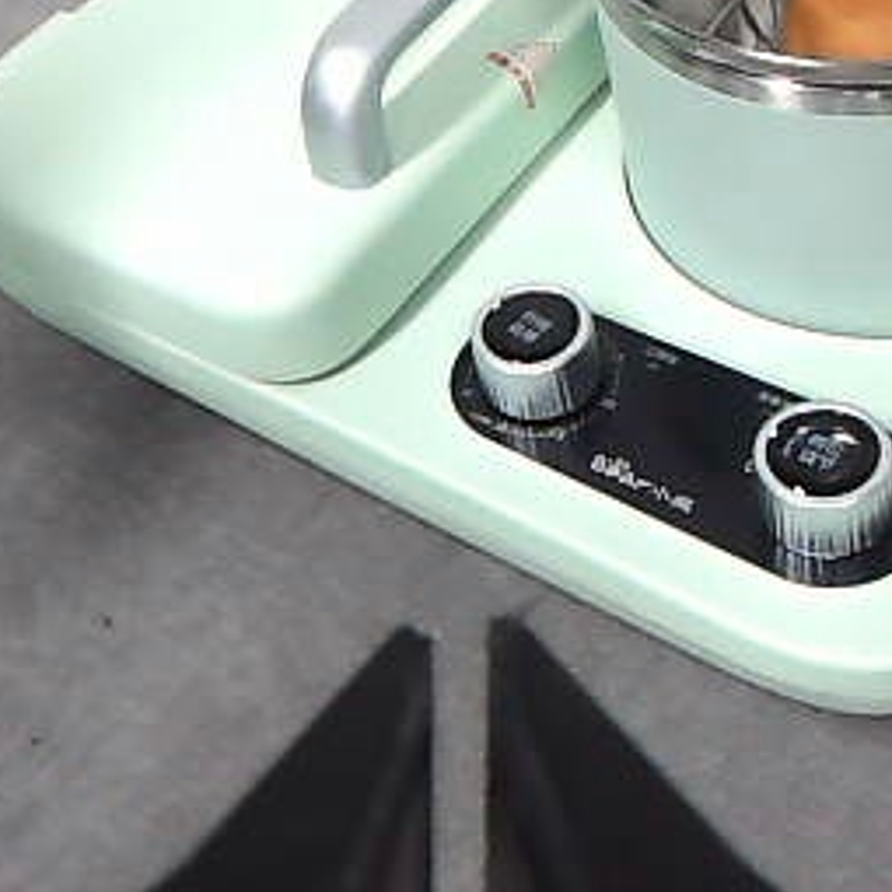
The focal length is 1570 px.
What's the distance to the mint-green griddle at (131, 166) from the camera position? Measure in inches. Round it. About 19 in
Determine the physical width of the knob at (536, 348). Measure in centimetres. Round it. About 3 cm
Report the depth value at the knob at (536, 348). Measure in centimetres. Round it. About 41 cm
